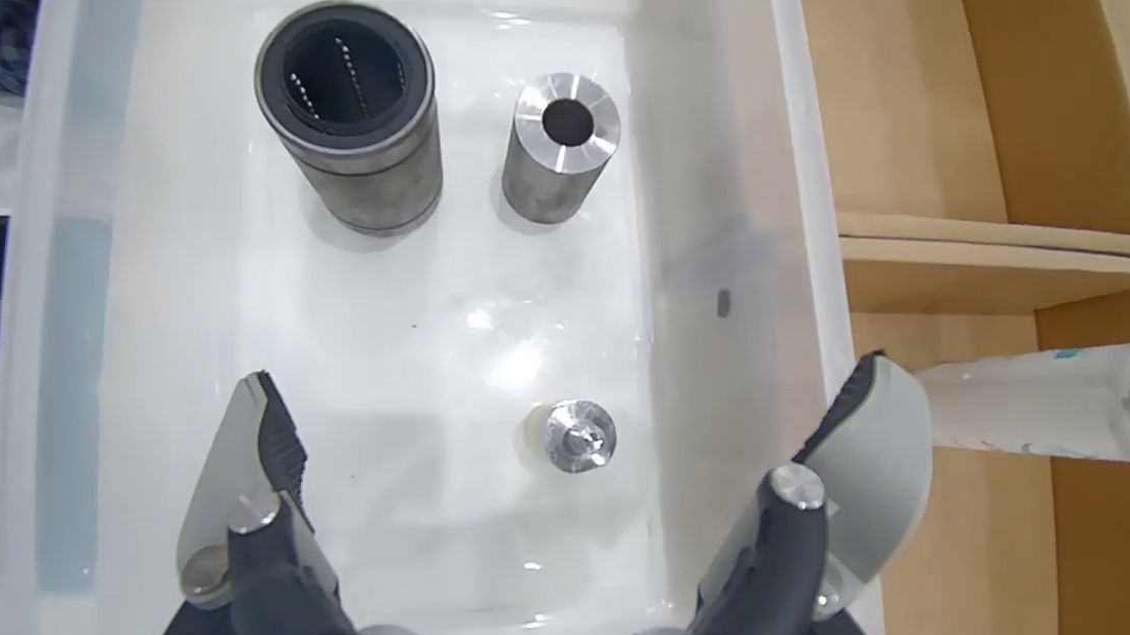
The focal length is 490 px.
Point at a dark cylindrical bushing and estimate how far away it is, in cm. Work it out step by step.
Location: (342, 76)
Edge pixels: (294, 159), (433, 67)
Span in the image = √((433 - 294)² + (159 - 67)²) = 167 px
Real span ≈ 4.8 cm
Depth = focal length × real span / span in the image = 490 × 4.8 / 167 = 14.1 cm
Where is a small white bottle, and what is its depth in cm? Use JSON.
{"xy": [1000, 393], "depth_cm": 18.0}
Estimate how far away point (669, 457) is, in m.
0.21
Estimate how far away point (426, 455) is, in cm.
20.0
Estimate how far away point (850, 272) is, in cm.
17.5
